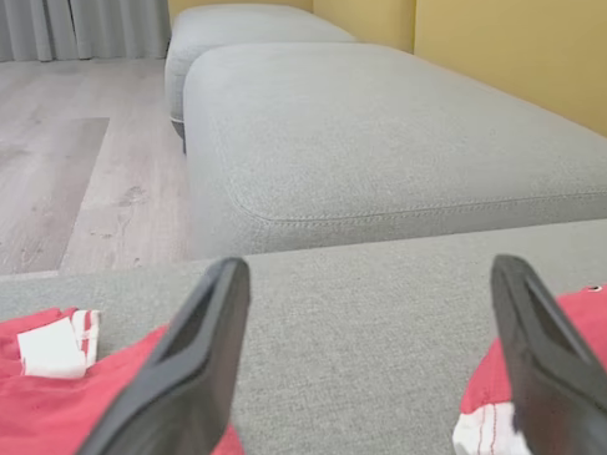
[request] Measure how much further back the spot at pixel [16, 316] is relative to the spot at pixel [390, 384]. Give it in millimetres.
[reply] 89
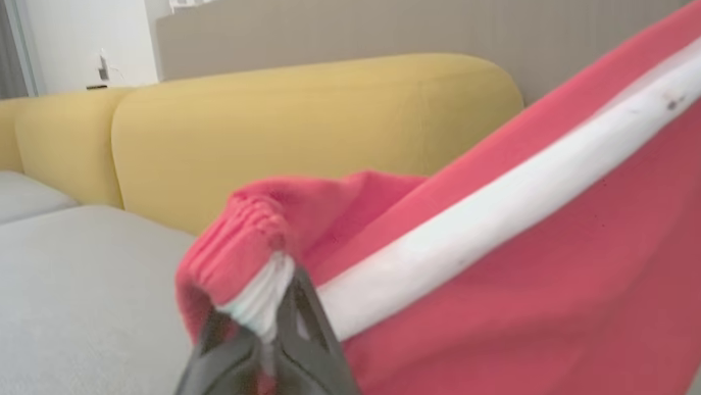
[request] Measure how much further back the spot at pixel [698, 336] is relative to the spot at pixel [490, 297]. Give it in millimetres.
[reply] 61
